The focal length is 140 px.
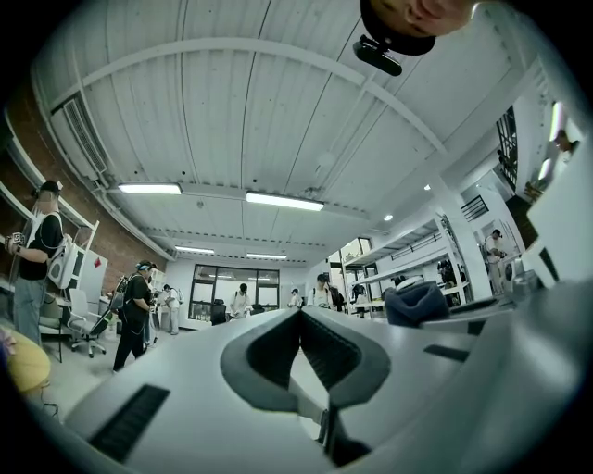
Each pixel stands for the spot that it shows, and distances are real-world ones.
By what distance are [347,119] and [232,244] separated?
3.903 m

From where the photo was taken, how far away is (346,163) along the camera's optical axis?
186.9 cm

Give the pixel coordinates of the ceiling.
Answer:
[279, 103]

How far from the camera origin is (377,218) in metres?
2.785

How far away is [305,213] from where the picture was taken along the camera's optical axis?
117.05 inches

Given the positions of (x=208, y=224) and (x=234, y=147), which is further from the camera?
(x=208, y=224)

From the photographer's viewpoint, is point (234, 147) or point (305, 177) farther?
point (305, 177)

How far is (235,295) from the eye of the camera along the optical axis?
10.216 ft

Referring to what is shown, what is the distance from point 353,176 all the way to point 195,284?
18.974 feet

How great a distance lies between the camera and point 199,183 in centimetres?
200.2

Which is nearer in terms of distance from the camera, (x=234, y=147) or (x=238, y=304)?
(x=234, y=147)

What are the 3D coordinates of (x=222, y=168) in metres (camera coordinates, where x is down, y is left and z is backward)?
(-1.024, 1.114, -1.831)

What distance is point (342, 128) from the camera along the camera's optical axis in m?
1.383

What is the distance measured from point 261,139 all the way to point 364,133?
130.5cm

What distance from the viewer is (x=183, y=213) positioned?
2.668 meters

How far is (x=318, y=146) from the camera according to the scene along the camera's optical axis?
1641mm

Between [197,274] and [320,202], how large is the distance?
4979 mm

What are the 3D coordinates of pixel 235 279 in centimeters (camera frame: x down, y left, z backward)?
(154.6, 224.3, -475.9)
